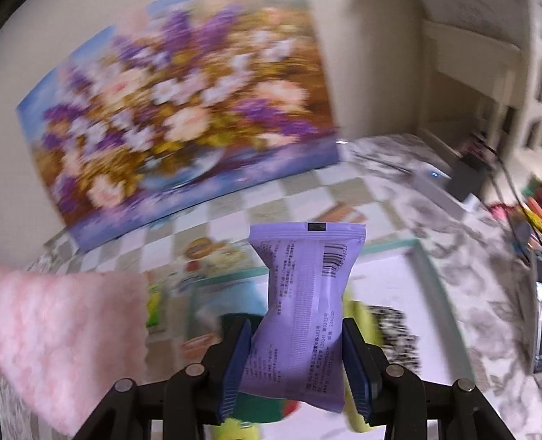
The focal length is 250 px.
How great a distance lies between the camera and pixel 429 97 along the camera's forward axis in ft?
1.45

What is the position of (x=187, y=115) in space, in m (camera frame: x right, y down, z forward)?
(-0.139, -0.176, 0.368)

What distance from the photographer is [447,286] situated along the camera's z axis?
245mm

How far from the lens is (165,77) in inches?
13.02

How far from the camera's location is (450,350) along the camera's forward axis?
0.19m

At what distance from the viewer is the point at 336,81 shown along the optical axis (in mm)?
428

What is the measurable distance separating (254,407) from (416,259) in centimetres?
25.3

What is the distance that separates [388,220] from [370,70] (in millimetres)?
330

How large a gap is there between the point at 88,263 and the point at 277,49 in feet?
1.79

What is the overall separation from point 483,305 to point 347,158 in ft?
1.14

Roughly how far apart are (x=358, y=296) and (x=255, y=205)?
22.1cm

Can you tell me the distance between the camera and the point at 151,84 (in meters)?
0.33

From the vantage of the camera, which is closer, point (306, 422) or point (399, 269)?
point (306, 422)

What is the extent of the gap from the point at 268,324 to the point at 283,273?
0.03m

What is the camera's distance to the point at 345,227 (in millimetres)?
127

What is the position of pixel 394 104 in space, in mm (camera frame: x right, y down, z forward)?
(269, -274, 470)

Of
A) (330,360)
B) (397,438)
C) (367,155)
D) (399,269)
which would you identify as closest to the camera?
(397,438)

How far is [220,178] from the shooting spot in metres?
0.43

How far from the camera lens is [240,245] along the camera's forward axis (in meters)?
0.35

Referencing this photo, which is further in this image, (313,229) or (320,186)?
(320,186)

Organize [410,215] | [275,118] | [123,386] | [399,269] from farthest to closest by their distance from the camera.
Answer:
1. [275,118]
2. [410,215]
3. [399,269]
4. [123,386]

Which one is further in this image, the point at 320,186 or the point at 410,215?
the point at 320,186

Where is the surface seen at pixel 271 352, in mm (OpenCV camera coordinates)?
(-1, 59, 101)
